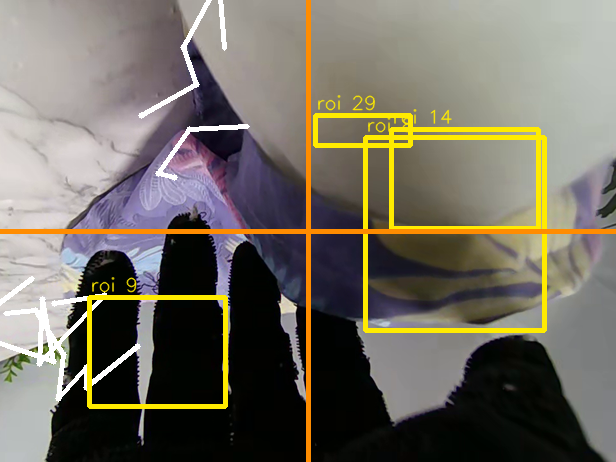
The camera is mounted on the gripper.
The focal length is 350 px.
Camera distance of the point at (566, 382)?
About 638 millimetres from the camera.

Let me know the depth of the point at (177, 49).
Roughly 131 millimetres.

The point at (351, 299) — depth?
I'd say 96 millimetres.

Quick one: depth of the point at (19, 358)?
Somewhere near 473 millimetres.

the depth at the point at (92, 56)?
About 116 millimetres.

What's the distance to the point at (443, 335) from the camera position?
666 millimetres.

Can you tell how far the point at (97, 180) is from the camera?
It's roughly 178 millimetres from the lens.

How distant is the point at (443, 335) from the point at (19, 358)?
Straight line: 700 millimetres.

